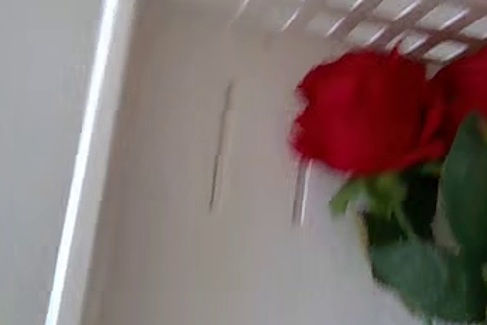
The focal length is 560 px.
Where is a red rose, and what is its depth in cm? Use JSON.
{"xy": [357, 112], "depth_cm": 27.1}
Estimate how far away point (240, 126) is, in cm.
31.6
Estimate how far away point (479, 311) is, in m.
0.250
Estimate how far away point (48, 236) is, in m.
0.291
